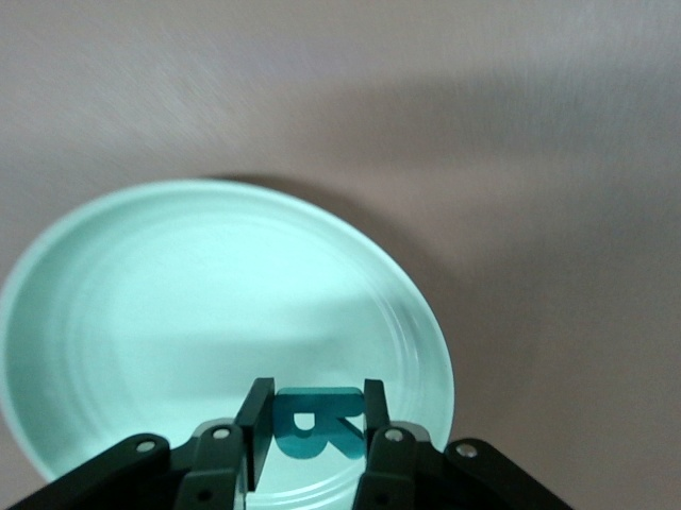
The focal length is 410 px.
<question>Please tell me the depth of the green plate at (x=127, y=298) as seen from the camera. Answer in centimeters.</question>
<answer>18.8 centimetres</answer>
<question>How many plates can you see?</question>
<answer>One plate</answer>
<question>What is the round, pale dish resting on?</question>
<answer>A brushed, metallic-looking grey surface</answer>
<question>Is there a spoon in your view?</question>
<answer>No, there is no spoon in view.</answer>
